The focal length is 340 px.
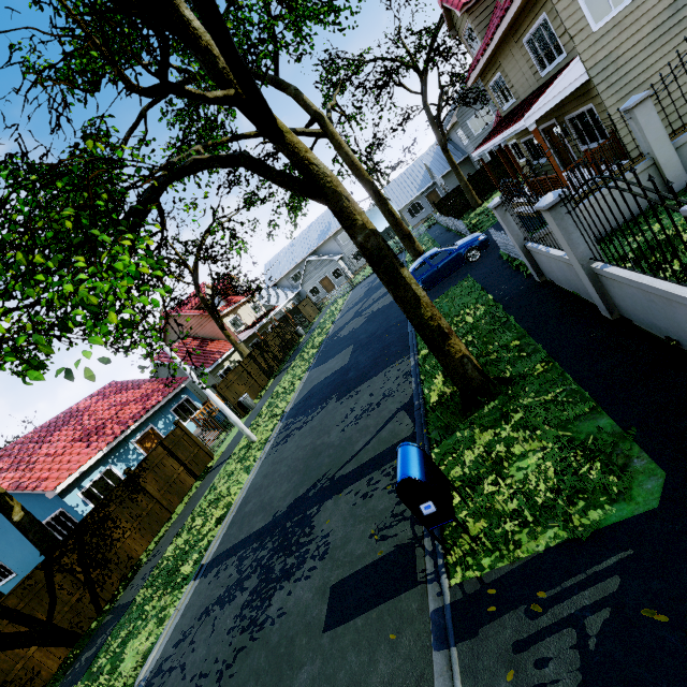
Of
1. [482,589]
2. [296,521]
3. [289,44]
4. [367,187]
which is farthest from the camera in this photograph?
[367,187]

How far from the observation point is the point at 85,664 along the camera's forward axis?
8734 mm

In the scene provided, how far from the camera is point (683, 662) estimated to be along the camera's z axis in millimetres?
2604

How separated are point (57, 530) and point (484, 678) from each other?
20.5 m

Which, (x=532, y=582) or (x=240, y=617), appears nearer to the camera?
(x=532, y=582)

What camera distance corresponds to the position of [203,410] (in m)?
21.9

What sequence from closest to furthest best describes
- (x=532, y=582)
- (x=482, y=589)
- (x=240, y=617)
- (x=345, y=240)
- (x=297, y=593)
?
(x=532, y=582) < (x=482, y=589) < (x=297, y=593) < (x=240, y=617) < (x=345, y=240)

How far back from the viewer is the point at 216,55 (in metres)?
5.62

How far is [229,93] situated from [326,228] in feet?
140

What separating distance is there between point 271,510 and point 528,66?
57.0 ft

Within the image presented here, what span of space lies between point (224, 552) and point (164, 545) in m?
4.50

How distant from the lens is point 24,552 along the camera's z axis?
17.3 meters

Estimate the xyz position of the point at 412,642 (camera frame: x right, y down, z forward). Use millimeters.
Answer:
(829, 3580, 4113)

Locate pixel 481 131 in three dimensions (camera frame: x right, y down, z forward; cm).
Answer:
(1193, -1833, 2970)

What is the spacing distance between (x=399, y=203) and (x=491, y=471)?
143ft

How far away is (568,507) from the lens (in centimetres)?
407

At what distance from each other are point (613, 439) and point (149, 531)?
1506 centimetres

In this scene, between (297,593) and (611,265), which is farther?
(297,593)

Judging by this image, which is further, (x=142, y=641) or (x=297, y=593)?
(x=142, y=641)

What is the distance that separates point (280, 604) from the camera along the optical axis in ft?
19.8

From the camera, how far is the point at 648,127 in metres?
7.66

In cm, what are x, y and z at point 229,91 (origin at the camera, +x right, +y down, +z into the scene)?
(-190, -418, 570)

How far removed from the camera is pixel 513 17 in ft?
36.3
